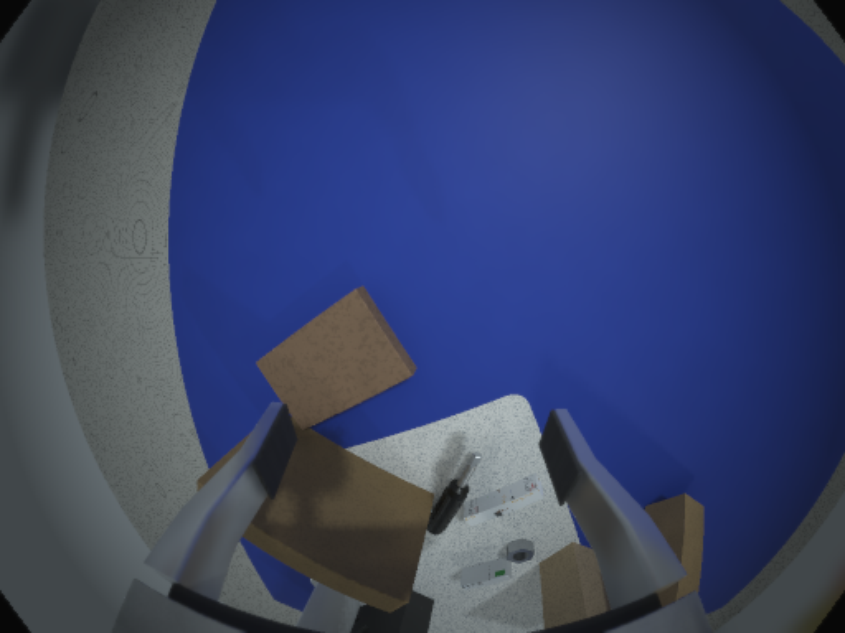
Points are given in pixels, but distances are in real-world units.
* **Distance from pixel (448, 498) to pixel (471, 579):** 13.6 cm
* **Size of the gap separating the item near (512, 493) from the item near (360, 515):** 2.9 cm
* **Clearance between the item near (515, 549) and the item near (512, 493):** 6.4 cm
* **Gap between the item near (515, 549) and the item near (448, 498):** 7.0 cm
